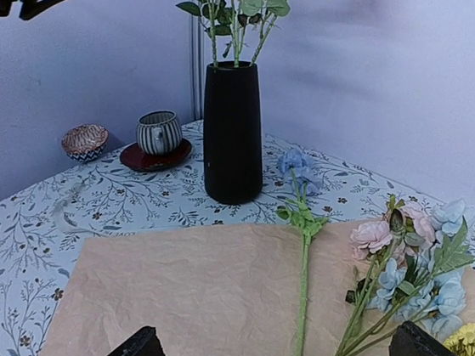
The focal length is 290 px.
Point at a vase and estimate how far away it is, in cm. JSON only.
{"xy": [233, 146], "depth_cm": 40.5}
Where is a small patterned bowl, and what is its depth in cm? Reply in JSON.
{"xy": [83, 144], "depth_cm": 59.2}
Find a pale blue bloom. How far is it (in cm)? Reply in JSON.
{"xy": [446, 216], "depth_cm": 31.8}
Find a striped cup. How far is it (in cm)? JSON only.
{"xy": [159, 128], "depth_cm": 52.8}
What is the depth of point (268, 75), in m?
0.65
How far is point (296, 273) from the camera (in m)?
0.34
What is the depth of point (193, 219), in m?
0.42
